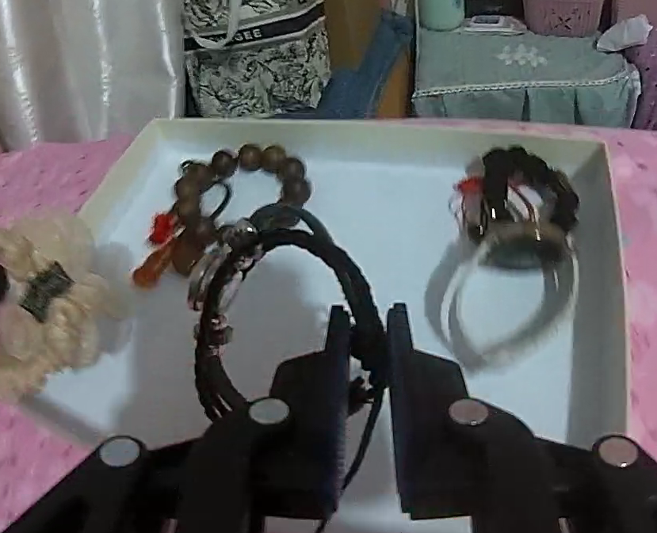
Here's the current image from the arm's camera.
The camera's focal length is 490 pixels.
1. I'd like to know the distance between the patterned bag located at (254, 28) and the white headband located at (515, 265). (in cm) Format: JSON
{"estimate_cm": 66.3}
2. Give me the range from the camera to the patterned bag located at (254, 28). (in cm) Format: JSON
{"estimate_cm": 73.7}
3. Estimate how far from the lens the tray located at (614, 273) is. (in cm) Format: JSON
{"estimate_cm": 20.6}
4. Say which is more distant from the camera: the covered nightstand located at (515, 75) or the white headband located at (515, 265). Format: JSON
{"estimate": "covered nightstand"}
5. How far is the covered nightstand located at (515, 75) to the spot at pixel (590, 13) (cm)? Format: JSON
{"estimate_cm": 27.5}
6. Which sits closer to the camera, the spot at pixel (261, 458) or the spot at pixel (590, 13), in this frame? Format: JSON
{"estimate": "spot at pixel (261, 458)"}
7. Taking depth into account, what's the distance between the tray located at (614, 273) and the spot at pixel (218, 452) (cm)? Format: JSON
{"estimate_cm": 20.7}
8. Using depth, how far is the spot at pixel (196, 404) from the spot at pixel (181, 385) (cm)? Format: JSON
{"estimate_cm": 1.5}
